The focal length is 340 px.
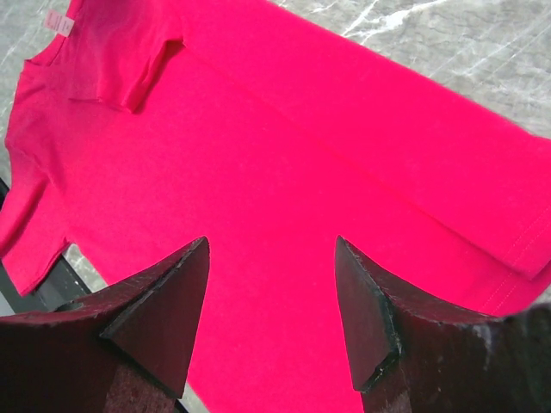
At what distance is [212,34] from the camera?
366mm

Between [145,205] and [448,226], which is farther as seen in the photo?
[145,205]

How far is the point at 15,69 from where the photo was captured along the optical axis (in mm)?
536

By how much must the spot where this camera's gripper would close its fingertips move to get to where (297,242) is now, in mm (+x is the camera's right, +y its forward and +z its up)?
(19, 163, -16)

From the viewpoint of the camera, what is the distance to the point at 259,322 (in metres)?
0.323

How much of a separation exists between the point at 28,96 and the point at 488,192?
0.605 metres

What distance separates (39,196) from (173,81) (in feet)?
0.899

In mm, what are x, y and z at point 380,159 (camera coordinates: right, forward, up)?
(82, 284, 38)

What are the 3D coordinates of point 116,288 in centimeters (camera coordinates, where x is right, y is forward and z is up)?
(-4.5, 9.1, -2.3)

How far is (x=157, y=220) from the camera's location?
0.385m

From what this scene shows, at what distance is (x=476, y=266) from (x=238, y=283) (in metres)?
0.209

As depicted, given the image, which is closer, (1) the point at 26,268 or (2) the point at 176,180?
(2) the point at 176,180

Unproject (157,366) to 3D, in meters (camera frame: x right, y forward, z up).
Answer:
(-0.033, 0.090, -0.043)

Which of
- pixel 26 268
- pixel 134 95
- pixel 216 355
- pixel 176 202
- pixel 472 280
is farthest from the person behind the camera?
pixel 26 268

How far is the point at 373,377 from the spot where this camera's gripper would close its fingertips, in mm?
75

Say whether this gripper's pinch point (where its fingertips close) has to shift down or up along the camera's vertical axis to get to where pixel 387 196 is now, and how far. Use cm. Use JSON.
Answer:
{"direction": "up", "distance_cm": 2.5}

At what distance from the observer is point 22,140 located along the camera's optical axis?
1.623 feet

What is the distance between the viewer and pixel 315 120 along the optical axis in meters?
0.311

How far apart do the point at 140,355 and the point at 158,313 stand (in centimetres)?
1.3

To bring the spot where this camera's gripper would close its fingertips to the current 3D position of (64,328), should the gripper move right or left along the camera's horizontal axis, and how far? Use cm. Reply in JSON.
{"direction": "left", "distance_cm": 2.9}

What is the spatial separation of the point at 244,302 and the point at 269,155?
0.146 metres

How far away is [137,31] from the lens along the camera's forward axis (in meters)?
0.413

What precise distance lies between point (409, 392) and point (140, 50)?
0.460 metres

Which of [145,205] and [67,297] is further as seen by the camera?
[67,297]

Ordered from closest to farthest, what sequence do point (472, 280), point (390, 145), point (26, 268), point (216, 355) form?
point (472, 280) < point (390, 145) < point (216, 355) < point (26, 268)

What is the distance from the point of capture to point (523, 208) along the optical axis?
0.239 metres

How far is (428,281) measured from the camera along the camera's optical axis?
264 mm
